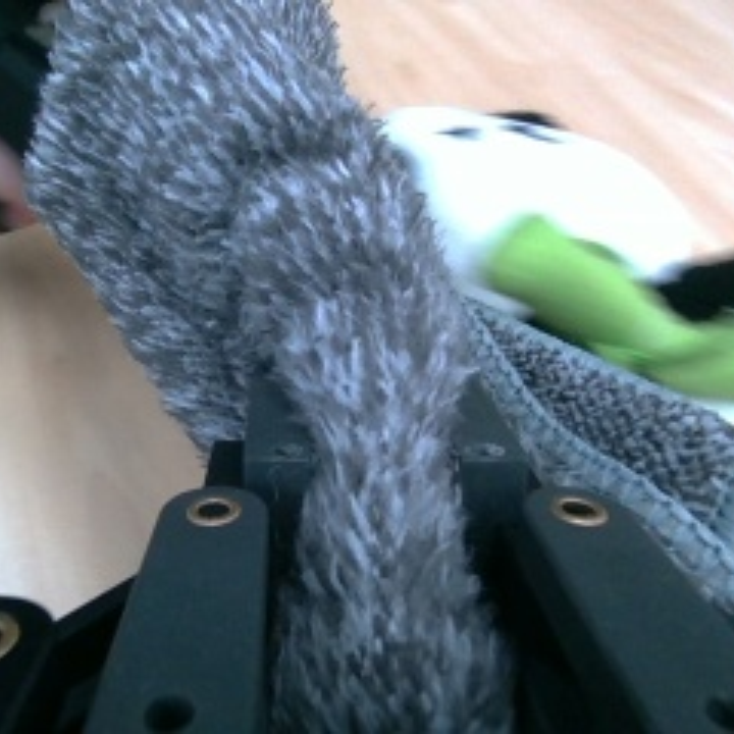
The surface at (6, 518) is 0.0 centimetres above the tabletop.
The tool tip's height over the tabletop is 13.9 centimetres.
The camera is 24.2 centimetres above the tabletop.
